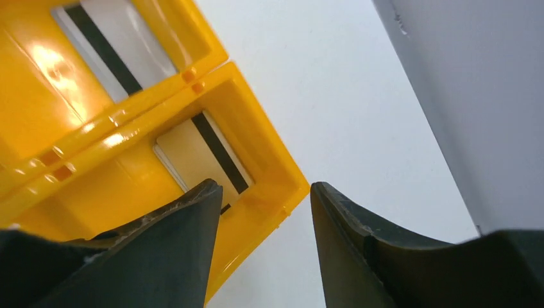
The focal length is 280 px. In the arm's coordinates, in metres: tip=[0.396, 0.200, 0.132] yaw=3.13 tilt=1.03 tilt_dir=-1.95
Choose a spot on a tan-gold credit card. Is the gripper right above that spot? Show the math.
Tan-gold credit card: pixel (193, 150)
Where the gripper would land: (196, 178)
Gap right in the image ≈ -0.005 m
Gap up in the image ≈ 0.026 m
Image right, in the arm's axes = (cos(yaw), sin(yaw)) = (cos(3.13), sin(3.13)) = (-1.000, 0.012)
Image up, in the arm's axes = (-sin(yaw), cos(yaw)) = (-0.012, -1.000)
Move = gap right × image right + gap up × image up = -0.005 × (-1.000, 0.012) + 0.026 × (-0.012, -1.000) = (0.005, -0.026) m
Target = tip + move = (0.396, 0.200) + (0.005, -0.026) = (0.401, 0.174) m
Length of the move = √(0.005² + (-0.026)²) = 0.026 m
Lined up (within 0.02 m)? 0.026 ≥ 0.02, so no
